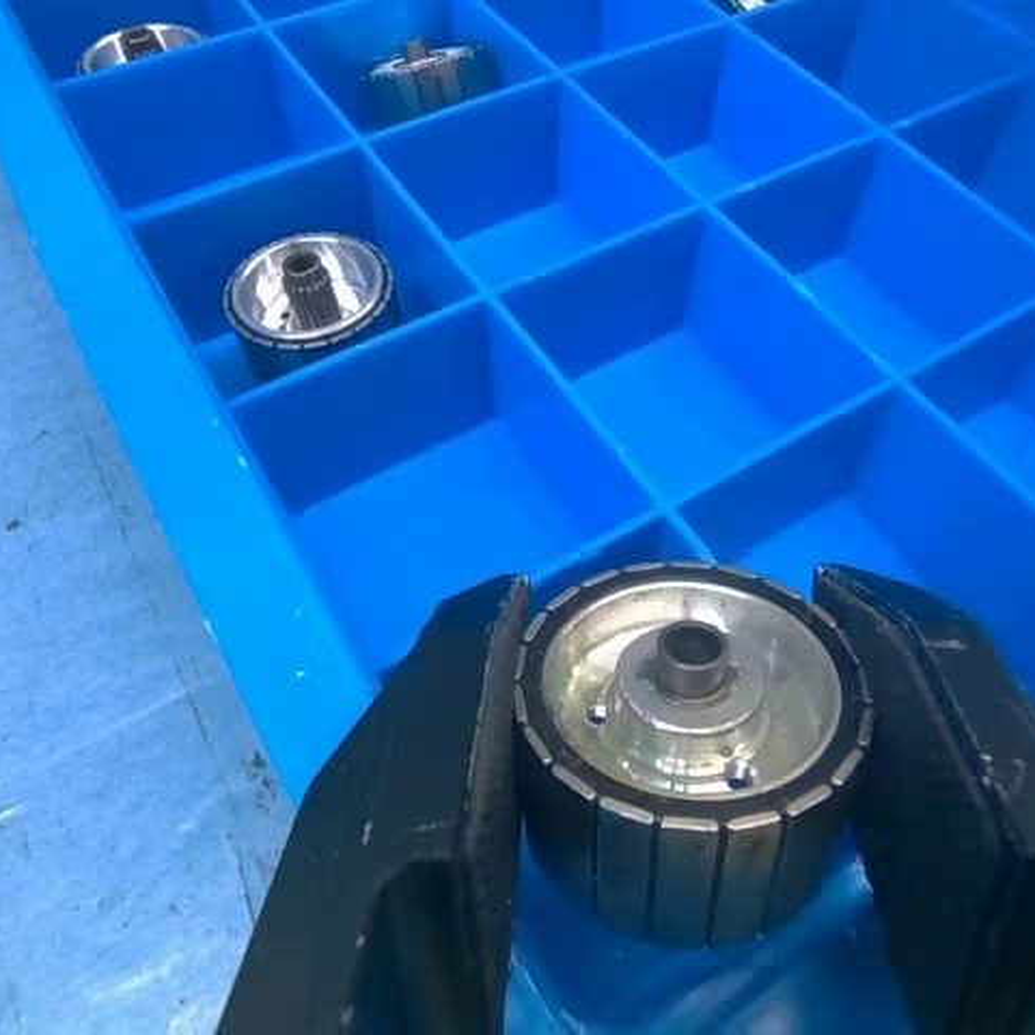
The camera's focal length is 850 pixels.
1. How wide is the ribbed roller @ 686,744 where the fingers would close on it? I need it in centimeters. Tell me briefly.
The ribbed roller @ 686,744: about 3.0 cm.
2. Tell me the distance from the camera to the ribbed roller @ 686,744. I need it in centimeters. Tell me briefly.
Around 7.5 cm.
